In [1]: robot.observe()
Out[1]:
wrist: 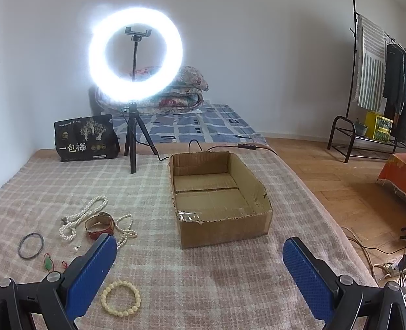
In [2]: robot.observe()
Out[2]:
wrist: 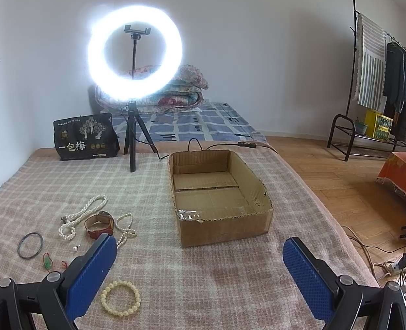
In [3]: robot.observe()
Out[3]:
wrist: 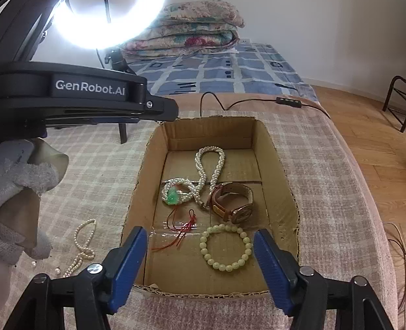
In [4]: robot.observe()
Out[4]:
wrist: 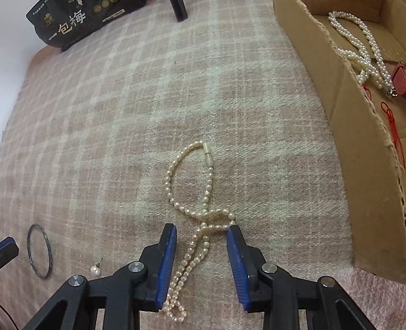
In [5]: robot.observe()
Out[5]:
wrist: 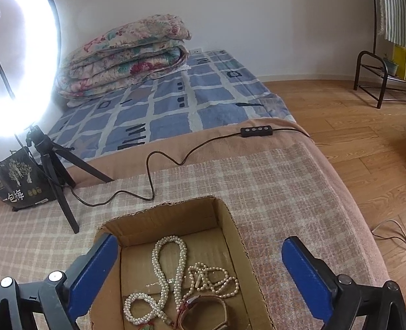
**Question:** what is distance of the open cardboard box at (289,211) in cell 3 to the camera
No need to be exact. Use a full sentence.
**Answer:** Measured from the camera, the open cardboard box at (289,211) in cell 3 is 20 centimetres away.

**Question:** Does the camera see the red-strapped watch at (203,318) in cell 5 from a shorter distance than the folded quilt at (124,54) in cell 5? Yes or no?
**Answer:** Yes.

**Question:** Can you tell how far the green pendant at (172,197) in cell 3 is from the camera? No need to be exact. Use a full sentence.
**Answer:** The camera depth at the green pendant at (172,197) in cell 3 is 28 centimetres.

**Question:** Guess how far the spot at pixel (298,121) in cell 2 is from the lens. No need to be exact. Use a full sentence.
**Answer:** The range from the camera to the spot at pixel (298,121) in cell 2 is 189 centimetres.

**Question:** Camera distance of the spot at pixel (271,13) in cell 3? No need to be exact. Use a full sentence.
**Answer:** The range from the camera to the spot at pixel (271,13) in cell 3 is 110 centimetres.

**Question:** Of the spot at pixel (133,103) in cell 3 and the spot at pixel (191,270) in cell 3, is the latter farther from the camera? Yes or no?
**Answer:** Yes.

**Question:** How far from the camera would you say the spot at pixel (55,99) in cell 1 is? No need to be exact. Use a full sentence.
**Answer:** The camera is separated from the spot at pixel (55,99) in cell 1 by 75 centimetres.

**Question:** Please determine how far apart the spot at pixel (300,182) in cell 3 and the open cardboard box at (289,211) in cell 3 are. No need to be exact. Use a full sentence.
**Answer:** In the real scene, the spot at pixel (300,182) in cell 3 and the open cardboard box at (289,211) in cell 3 are separated by 11 centimetres, point to point.

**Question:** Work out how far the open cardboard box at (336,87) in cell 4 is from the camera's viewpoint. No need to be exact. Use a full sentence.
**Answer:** The open cardboard box at (336,87) in cell 4 lies at roughly 9 centimetres from the camera.

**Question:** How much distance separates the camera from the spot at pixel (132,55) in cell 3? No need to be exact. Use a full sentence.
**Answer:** From the lens, the spot at pixel (132,55) in cell 3 is about 99 centimetres away.

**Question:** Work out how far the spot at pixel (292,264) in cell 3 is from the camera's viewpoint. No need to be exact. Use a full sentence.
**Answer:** The z-distance from the camera to the spot at pixel (292,264) in cell 3 is 8 centimetres.

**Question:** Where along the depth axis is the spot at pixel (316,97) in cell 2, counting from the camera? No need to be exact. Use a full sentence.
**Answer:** From where the picture was taken, the spot at pixel (316,97) in cell 2 is about 177 centimetres away.

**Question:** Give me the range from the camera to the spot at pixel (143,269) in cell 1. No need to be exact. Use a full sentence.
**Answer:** From the lens, the spot at pixel (143,269) in cell 1 is about 27 centimetres away.

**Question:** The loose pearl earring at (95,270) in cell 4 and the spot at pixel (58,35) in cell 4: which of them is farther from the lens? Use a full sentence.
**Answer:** Seen from the camera, of the loose pearl earring at (95,270) in cell 4 and the spot at pixel (58,35) in cell 4 the further one is the spot at pixel (58,35) in cell 4.

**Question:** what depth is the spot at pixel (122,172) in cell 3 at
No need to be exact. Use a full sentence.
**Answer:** The distance between the camera and the spot at pixel (122,172) in cell 3 comes out to 34 centimetres.

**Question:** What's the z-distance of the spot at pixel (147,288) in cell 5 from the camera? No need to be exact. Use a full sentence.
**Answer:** Along the camera's viewing axis, the spot at pixel (147,288) in cell 5 is 21 centimetres out.

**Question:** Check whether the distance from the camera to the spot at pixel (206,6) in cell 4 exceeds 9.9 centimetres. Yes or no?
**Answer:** Yes.

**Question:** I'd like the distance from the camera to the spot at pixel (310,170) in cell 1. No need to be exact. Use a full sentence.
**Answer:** The spot at pixel (310,170) in cell 1 appears at a camera distance of 135 centimetres.

